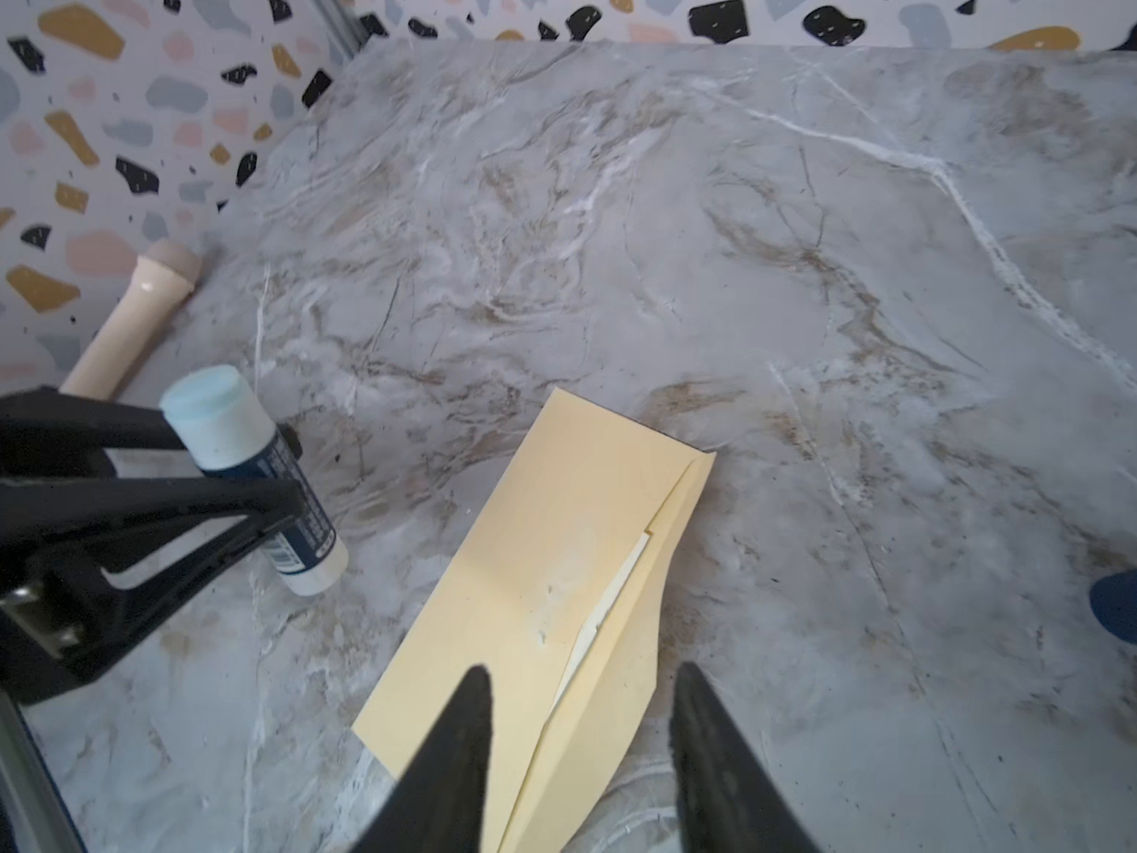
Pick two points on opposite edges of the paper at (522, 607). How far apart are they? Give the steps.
Physical span ≈ 13.3 cm
Edge pixels: (450, 564), (653, 686)
Span in the image = √((653 − 450)² + (686 − 564)²) = 237 px
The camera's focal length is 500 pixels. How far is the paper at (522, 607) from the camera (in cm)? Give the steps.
Depth = focal length × physical span ÷ span in the image = 500 × 13.3 ÷ 237 = 28.1 cm
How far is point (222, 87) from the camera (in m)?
0.61
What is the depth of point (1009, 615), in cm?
21.4
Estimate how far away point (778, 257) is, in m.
0.33
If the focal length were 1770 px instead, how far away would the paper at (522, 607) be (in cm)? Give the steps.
Depth = focal length × physical span ÷ span in the image = 1770 × 13.3 ÷ 237 = 99.3 cm
